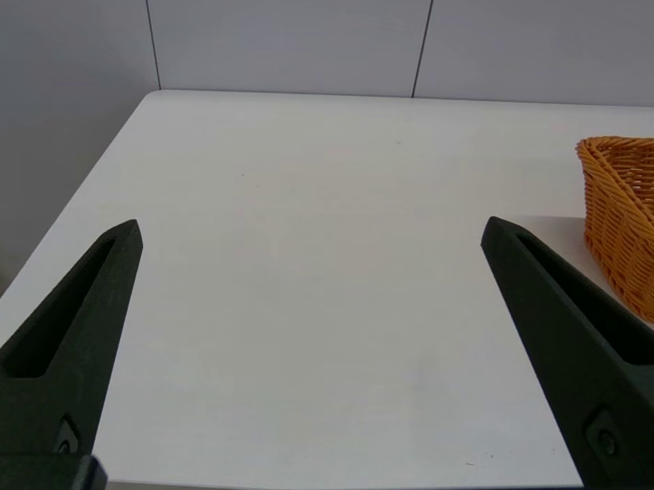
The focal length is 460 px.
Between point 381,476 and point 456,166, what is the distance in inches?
15.00

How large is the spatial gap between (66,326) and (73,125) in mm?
690

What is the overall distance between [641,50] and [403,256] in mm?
526

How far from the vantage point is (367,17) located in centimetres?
60.4

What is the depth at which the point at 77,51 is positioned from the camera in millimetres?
586

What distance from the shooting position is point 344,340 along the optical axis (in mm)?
339

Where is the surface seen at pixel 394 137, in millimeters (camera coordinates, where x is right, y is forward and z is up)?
(83, 588, 136)

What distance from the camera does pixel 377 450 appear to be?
0.915 feet

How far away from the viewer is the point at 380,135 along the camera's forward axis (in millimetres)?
588

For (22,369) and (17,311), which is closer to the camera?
(22,369)

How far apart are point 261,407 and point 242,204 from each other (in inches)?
8.77

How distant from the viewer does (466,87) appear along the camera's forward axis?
2.250 ft

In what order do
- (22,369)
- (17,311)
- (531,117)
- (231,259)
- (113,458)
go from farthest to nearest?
(531,117) > (231,259) > (17,311) > (113,458) > (22,369)

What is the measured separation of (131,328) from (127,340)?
11 millimetres

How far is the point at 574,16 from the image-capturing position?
631 mm

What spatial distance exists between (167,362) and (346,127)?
39.7 centimetres

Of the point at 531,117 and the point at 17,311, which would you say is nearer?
the point at 17,311

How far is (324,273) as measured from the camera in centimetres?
39.1

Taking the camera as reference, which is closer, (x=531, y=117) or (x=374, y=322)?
(x=374, y=322)

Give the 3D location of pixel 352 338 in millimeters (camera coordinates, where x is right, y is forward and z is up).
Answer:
(18, 341, -70)

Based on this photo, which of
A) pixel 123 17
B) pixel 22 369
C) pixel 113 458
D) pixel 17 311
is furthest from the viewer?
pixel 123 17

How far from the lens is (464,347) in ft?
1.14

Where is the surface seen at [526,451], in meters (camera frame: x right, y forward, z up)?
(0.123, 0.290, -0.128)
